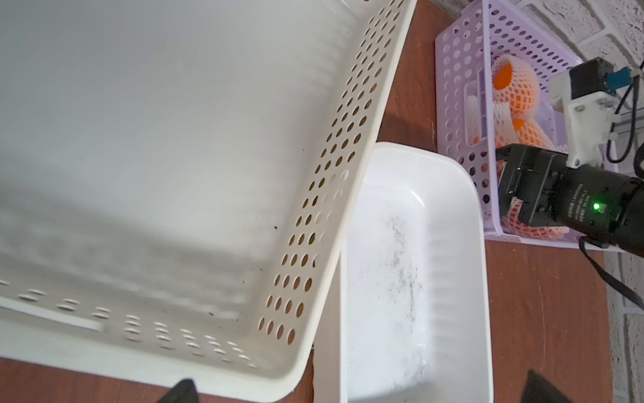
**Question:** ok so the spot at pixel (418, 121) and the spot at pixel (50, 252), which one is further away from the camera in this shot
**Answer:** The spot at pixel (418, 121)

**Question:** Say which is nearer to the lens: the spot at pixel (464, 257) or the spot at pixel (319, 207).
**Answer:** The spot at pixel (319, 207)

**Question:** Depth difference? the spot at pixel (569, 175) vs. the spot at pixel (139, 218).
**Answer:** 0.038 meters

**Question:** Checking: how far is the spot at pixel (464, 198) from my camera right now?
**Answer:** 0.311 meters

